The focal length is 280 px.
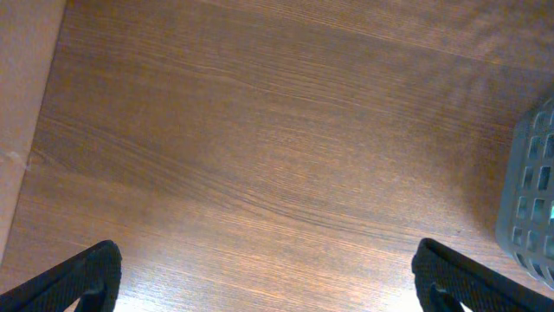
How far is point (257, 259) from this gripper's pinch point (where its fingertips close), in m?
0.307

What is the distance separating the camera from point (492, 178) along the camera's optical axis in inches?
14.60

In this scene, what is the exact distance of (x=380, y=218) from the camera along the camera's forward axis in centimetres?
37.6

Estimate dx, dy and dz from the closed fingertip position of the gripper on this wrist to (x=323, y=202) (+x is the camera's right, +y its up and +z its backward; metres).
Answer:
(0.062, -0.028, -0.285)

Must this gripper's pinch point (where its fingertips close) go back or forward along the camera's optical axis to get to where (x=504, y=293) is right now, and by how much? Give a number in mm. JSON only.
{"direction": "back", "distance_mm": 37}

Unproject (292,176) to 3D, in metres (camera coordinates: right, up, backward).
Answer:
(0.019, -0.027, -0.384)

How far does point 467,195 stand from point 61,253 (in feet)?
1.867

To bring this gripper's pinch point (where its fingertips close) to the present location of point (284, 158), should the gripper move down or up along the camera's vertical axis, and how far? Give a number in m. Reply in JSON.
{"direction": "up", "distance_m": 0.032}

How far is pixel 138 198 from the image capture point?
393mm

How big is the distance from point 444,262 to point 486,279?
13 mm

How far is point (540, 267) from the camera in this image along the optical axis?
0.289 metres

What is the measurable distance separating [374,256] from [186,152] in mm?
293

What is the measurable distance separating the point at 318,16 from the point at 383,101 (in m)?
0.149

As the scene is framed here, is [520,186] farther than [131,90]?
No

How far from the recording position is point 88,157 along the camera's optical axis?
0.399 metres

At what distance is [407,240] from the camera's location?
372 millimetres

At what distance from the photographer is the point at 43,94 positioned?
406mm

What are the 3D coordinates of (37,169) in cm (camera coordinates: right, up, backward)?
(-34.7, -1.8, -40.2)

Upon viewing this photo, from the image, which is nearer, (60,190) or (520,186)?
(520,186)

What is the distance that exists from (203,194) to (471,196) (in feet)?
1.183

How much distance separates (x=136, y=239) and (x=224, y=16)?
0.339m

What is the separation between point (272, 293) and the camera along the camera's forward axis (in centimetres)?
38.0

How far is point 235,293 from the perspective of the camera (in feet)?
1.254

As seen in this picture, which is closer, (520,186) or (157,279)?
(520,186)

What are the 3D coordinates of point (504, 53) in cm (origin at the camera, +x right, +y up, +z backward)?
(30.6, 14.0, -37.6)
